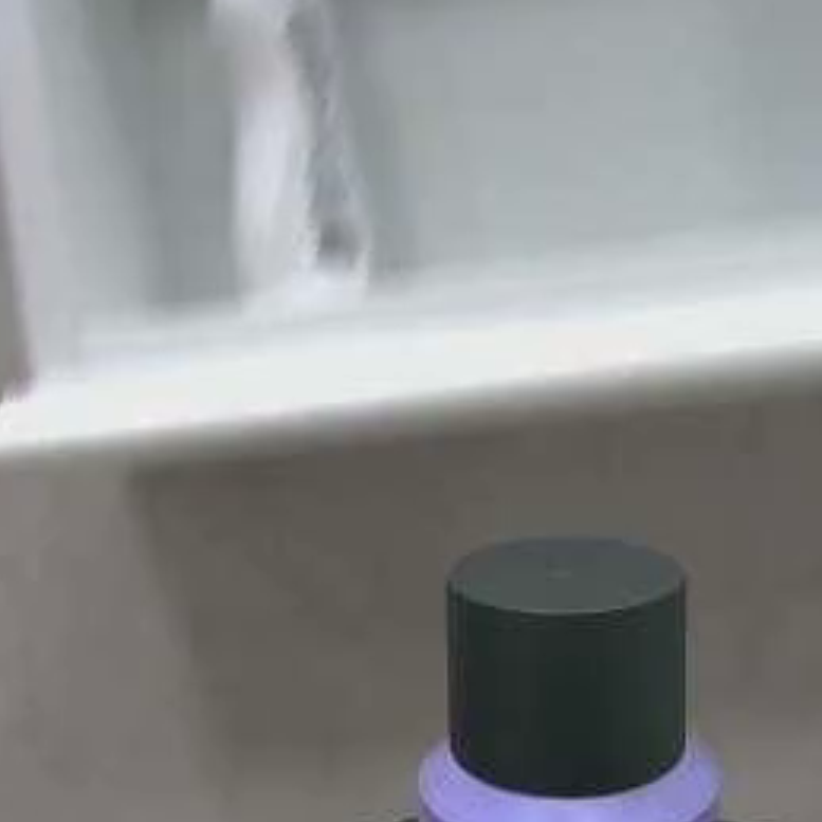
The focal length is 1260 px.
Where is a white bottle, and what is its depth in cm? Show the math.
Pixel: (274, 115)
Edges: (230, 83), (341, 70)
Size in pixels = √((341 - 230)² + (83 - 70)²) = 112 px
True size ≈ 3.4 cm
Distance from the camera = focal length × true size / size in pixels = 1260 × 3.4 / 112 = 38.2 cm
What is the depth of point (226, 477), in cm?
46.1
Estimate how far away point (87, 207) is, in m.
0.392
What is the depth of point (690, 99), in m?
0.432
